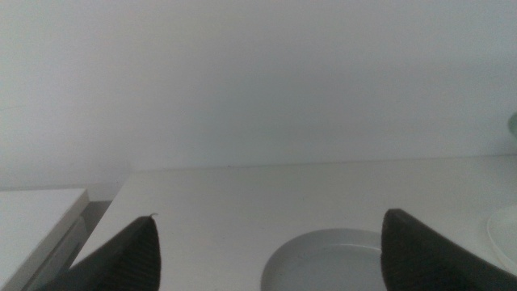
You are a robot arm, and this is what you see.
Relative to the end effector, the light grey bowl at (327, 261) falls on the right.
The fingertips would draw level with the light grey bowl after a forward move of 24cm.
